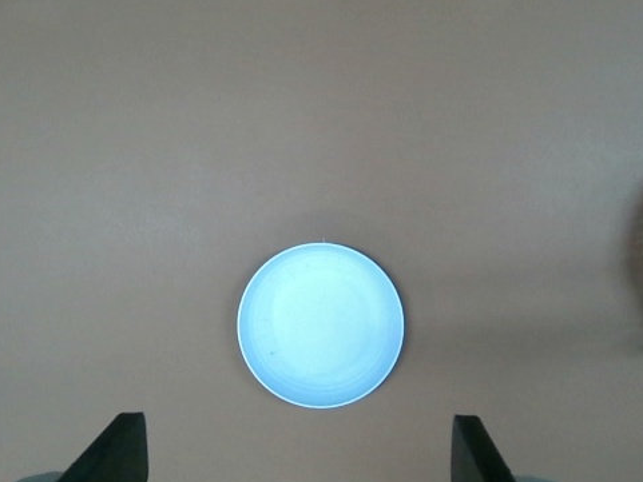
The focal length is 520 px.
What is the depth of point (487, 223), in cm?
63.9
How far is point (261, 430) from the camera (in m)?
0.65
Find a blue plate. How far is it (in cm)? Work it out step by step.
Location: (321, 326)
Edges: (237, 326), (404, 326)
Apparent size = 404 - 237 = 167 px
Real size ≈ 20.0 cm
Depth = focal length * real size / apparent size = 520 * 20.0 / 167 = 62.3 cm
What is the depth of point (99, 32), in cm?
64.1
